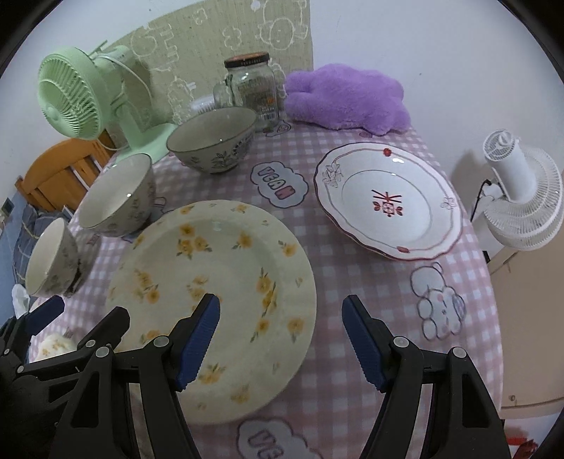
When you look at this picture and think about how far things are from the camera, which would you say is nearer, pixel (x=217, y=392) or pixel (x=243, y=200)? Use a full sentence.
Between pixel (x=217, y=392) and pixel (x=243, y=200), the one more in the foreground is pixel (x=217, y=392).

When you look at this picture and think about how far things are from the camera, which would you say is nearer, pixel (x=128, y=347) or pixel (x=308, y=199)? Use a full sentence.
Between pixel (x=128, y=347) and pixel (x=308, y=199), the one more in the foreground is pixel (x=128, y=347).

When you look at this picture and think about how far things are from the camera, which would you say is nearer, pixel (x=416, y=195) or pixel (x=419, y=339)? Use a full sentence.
Between pixel (x=416, y=195) and pixel (x=419, y=339), the one more in the foreground is pixel (x=419, y=339).

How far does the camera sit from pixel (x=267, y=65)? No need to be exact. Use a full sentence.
Along the camera's viewing axis, pixel (x=267, y=65) is 26 cm out.

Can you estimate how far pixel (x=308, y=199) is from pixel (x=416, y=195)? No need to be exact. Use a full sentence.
In the real scene, pixel (x=416, y=195) and pixel (x=308, y=199) are separated by 14 cm, point to point.

